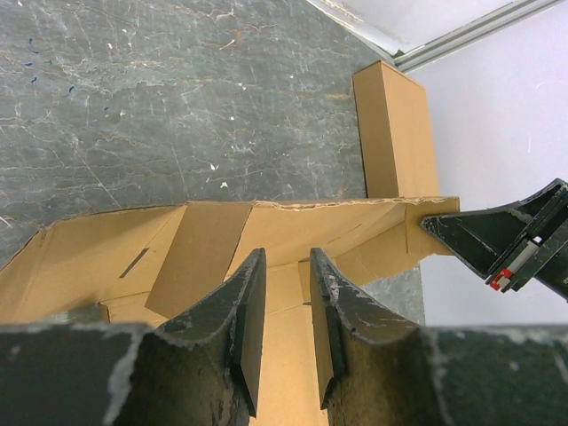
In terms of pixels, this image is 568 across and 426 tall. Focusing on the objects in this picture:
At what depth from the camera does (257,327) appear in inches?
4.23

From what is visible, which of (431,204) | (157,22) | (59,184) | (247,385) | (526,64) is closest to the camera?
(247,385)

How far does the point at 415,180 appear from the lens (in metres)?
0.640

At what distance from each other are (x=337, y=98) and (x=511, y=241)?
1.337ft

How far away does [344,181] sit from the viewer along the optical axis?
1.945ft

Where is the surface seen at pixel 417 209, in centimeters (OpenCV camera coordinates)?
(13.3, -0.3, 36.0)

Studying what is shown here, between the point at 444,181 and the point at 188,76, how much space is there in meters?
0.602

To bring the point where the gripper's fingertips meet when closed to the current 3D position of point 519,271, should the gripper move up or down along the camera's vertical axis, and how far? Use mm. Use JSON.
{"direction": "down", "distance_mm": 28}

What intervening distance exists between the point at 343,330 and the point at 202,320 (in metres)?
0.032

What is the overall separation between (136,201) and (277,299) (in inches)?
8.36

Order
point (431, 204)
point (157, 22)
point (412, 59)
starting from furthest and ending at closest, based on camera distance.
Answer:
point (412, 59) > point (157, 22) > point (431, 204)

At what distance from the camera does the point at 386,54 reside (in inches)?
31.62

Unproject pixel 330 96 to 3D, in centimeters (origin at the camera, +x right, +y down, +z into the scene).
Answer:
(7.2, -20.2, 60.1)

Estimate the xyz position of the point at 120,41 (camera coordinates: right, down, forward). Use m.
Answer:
(-0.173, -0.176, 0.351)

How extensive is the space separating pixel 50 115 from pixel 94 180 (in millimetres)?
65

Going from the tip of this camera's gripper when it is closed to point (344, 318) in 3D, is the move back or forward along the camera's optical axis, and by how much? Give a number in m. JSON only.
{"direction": "back", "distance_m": 0.072}

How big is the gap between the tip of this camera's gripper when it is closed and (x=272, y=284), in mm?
306

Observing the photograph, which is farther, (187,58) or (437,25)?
(437,25)

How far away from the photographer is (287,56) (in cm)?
53.5

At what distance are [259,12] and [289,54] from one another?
0.073 meters

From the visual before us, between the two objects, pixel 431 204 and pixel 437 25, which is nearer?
pixel 431 204

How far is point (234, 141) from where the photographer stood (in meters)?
0.438

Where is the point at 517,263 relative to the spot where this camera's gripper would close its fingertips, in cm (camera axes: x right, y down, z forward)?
(18.8, 2.2, 13.0)

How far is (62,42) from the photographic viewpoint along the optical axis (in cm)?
31.3

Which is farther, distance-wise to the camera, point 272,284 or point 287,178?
point 287,178

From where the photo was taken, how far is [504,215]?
29.9 cm

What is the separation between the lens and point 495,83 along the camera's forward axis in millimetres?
710
